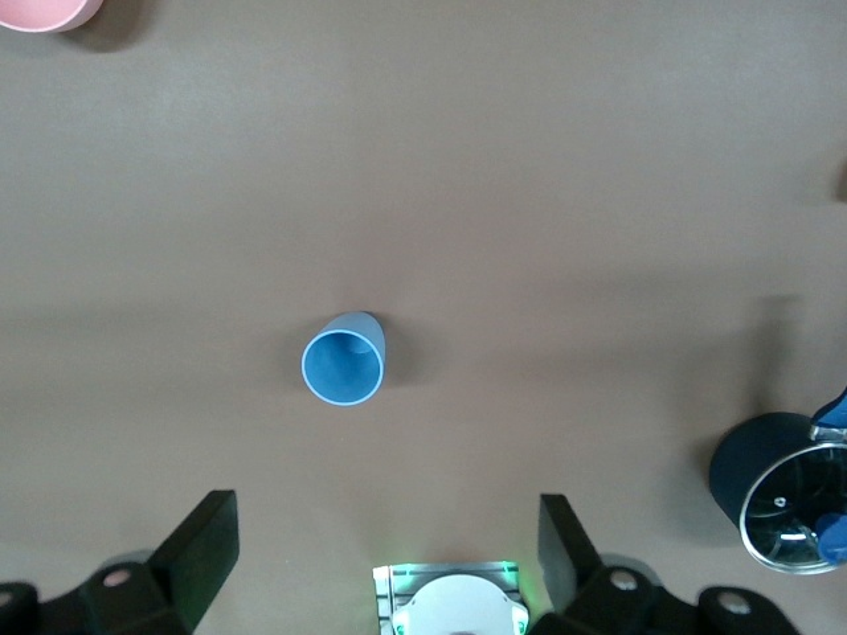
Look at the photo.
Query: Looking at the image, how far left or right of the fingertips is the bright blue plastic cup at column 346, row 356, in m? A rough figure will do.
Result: left: 0.08 meters
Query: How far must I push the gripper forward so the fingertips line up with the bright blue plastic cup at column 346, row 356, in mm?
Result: about 414 millimeters
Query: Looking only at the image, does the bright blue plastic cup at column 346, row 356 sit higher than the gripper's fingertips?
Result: yes
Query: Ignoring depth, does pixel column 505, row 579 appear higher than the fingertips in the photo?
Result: no
